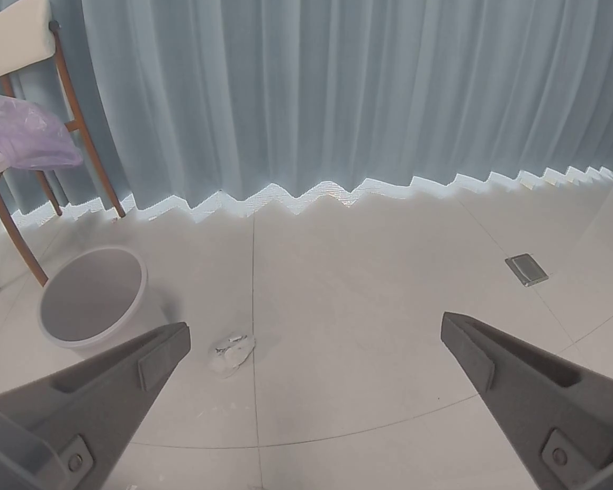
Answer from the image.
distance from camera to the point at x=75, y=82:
58.8 cm.
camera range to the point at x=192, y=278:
74.4 cm.
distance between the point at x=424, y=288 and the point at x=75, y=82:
117.2 cm.
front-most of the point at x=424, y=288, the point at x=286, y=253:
The point at x=424, y=288.
